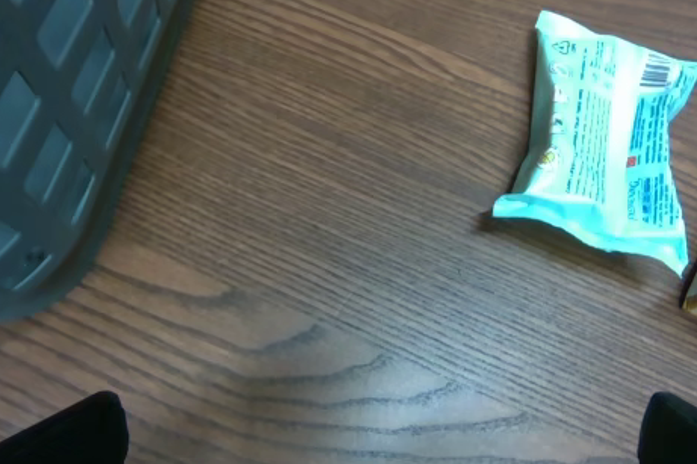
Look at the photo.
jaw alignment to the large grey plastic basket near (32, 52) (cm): left 8.6 and up 6.3
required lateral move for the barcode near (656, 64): right
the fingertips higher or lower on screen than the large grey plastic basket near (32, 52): lower
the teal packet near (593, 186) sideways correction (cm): right 9.5
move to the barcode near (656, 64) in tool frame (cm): right 14.0, up 4.8 and forward 18.8
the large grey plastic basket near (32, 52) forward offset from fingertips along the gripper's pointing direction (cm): 6.0
